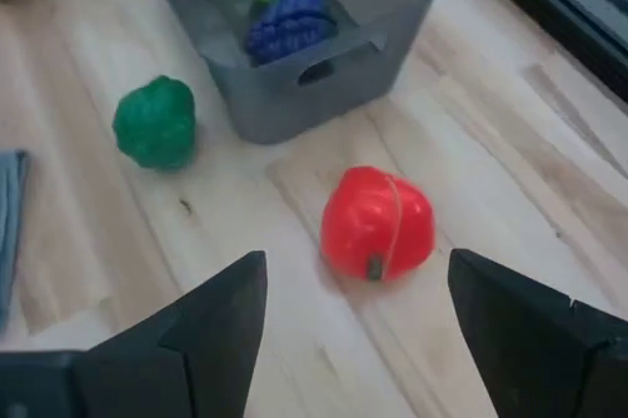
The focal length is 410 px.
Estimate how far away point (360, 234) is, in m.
0.194
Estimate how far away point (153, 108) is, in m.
0.223
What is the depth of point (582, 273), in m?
0.235
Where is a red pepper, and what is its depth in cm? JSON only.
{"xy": [375, 222], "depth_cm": 19.3}
